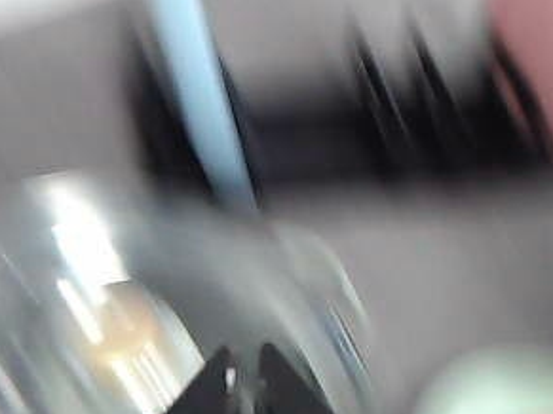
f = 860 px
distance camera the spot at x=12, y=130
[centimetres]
The spot at x=12, y=130 sits about 70.8 centimetres away.
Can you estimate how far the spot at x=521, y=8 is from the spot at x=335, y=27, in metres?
About 0.213 metres apart.
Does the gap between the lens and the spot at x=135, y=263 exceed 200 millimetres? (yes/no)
yes
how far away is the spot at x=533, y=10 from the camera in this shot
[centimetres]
It's roughly 67.6 centimetres from the lens.
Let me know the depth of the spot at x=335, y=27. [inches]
About 33.5 inches.
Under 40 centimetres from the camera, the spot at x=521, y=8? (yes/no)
no
